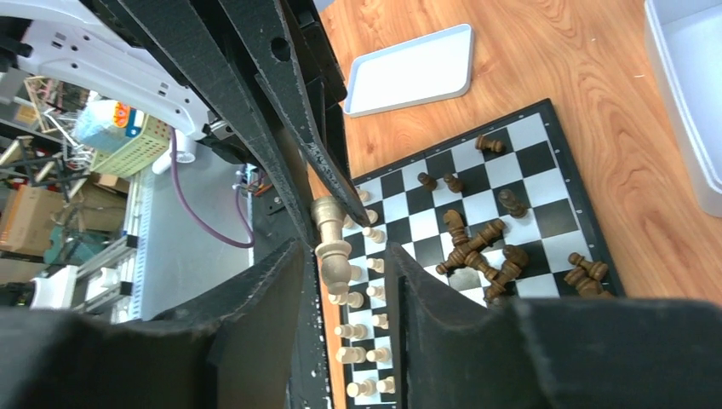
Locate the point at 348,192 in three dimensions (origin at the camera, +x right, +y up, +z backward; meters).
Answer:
(-0.004, 0.004, -0.155)

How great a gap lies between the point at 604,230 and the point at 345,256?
28.2cm

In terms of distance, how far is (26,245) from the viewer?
9.994 ft

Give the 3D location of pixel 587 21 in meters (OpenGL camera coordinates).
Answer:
(0.245, 0.192, -0.385)

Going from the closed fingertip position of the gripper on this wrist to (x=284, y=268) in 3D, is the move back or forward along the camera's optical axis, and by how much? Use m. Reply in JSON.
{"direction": "back", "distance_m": 0.041}

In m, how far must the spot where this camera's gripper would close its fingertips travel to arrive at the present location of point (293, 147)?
0.048

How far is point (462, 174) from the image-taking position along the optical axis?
0.399m

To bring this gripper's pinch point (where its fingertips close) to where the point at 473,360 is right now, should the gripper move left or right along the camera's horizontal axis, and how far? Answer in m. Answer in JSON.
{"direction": "right", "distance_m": 0.020}

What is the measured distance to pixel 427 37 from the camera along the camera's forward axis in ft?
1.633

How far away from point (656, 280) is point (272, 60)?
33.2 centimetres

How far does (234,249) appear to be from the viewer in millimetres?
617

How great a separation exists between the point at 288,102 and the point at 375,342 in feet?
1.052

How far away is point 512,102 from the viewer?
0.408 meters

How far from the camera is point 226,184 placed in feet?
2.279

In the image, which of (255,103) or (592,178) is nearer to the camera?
(255,103)

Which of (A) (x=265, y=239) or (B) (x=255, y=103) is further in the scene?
(A) (x=265, y=239)

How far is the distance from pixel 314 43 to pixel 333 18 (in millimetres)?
550

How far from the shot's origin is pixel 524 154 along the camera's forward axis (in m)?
0.367

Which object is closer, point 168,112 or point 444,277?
point 444,277

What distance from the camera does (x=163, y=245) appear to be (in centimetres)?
76.4

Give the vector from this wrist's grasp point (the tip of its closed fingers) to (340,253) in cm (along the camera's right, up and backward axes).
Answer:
(-0.1, -0.3, 0.1)

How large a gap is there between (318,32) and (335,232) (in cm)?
9.3

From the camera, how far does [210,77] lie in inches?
5.60

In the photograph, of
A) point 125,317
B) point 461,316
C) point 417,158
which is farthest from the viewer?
point 125,317

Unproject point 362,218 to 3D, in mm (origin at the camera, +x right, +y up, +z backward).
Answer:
(2, -7, -160)

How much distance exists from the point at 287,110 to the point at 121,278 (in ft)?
2.892

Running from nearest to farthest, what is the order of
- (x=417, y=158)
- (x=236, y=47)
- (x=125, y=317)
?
1. (x=236, y=47)
2. (x=417, y=158)
3. (x=125, y=317)
